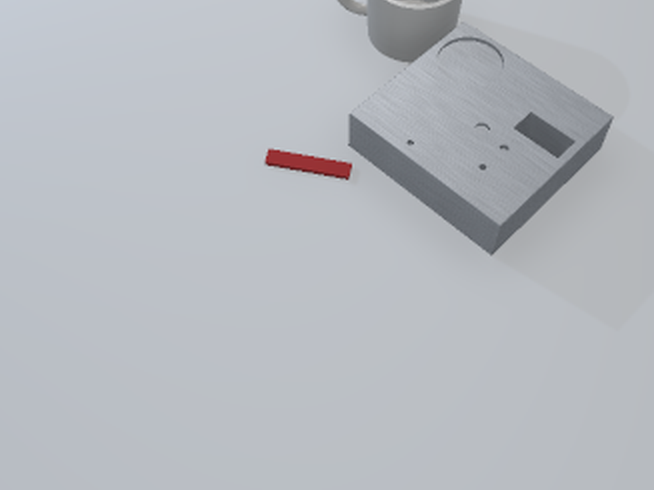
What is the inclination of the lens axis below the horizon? 59°
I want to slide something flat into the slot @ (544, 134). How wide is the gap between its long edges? 0.8 inches
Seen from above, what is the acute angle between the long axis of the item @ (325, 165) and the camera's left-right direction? 12°
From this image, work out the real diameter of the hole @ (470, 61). 2.1 inches
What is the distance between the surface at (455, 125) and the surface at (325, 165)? 4.1 inches
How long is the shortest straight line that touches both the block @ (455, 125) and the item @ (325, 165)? 0.5 inches
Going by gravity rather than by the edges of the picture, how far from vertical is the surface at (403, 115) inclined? 90°
